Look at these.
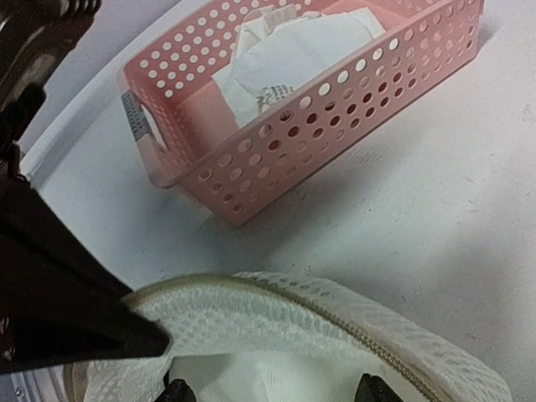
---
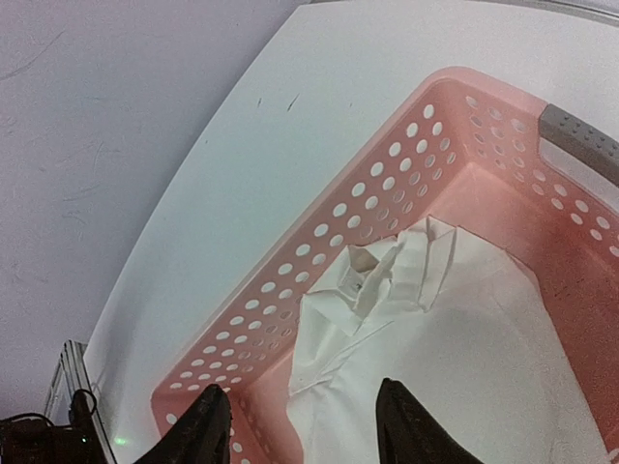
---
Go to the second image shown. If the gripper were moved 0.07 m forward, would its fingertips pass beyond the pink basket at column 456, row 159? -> No
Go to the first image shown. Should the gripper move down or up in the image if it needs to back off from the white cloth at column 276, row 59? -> Down
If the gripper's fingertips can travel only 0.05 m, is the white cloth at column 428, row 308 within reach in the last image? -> No
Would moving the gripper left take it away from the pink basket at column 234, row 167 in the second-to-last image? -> No
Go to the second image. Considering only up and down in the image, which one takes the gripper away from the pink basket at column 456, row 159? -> Down
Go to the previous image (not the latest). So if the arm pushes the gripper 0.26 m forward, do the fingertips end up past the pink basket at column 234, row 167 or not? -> Yes
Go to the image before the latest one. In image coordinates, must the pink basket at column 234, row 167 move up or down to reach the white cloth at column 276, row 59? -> Up
